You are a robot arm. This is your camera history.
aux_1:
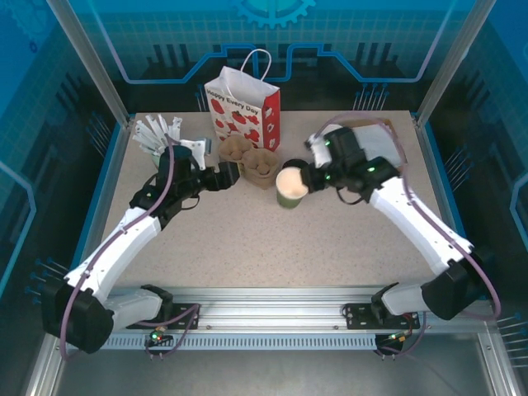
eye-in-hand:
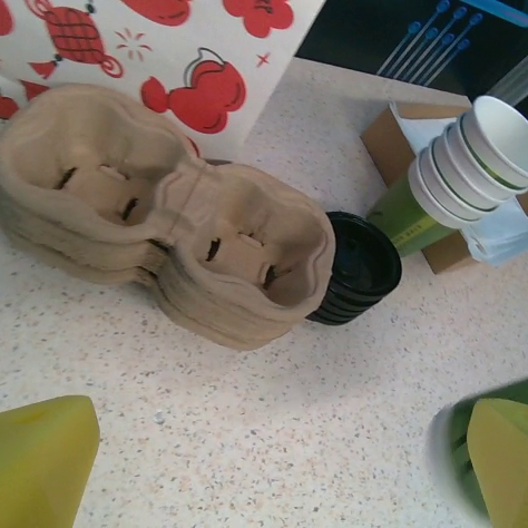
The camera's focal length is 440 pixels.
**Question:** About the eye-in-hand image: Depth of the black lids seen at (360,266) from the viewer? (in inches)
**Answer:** 15.5

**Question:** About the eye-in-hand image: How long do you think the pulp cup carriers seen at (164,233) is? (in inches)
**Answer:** 8.3

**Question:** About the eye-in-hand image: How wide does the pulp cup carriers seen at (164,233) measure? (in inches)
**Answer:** 3.9

